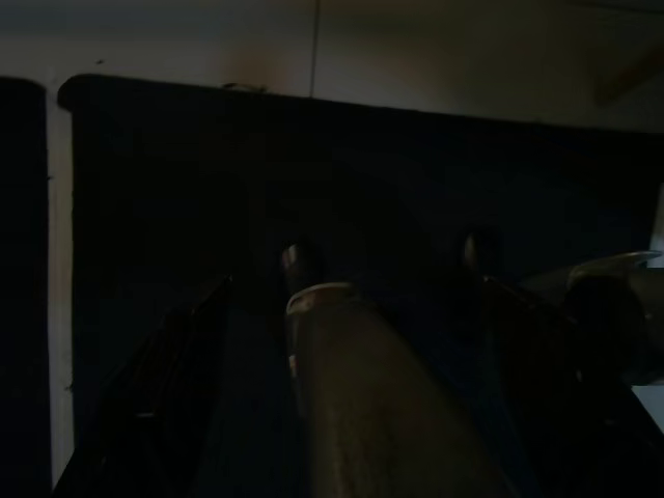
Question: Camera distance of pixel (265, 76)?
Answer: 57.7 cm

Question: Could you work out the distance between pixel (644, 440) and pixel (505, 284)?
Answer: 4.6 cm

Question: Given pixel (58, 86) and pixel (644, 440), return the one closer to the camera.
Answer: Pixel (644, 440)

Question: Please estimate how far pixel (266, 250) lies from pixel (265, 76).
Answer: 24.5 cm

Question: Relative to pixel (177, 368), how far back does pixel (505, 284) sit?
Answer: 3.3 cm

